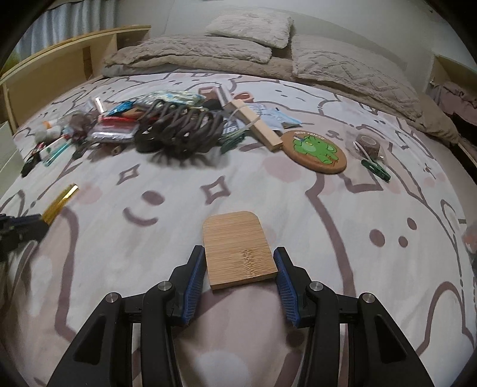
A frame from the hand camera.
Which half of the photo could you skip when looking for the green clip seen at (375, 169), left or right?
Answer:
Left
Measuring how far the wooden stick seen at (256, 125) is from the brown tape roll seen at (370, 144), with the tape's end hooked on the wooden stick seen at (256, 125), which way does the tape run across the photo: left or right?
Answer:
Right
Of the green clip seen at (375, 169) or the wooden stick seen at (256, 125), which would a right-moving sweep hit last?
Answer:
The green clip
